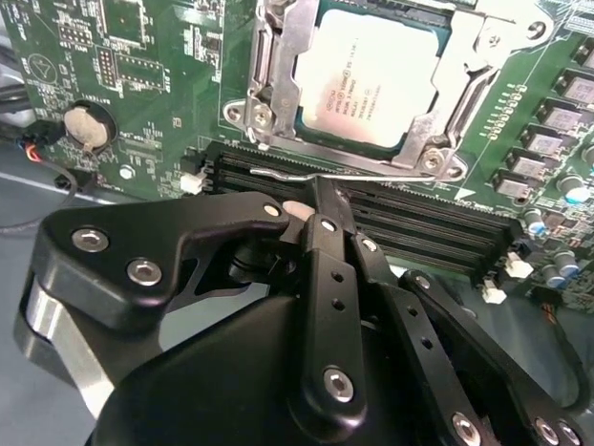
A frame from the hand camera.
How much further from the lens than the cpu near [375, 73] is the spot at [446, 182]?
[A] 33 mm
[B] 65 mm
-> A
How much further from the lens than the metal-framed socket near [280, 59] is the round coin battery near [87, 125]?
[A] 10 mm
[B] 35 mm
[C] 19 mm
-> B
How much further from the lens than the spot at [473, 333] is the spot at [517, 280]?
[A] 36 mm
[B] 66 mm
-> B
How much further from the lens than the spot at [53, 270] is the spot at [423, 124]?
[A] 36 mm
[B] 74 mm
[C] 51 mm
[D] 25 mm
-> B
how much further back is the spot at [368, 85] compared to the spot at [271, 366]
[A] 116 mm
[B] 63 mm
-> B
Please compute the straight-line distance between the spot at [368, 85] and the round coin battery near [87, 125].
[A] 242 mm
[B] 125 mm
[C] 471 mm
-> B
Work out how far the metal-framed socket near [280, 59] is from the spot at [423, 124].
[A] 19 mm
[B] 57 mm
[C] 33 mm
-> B
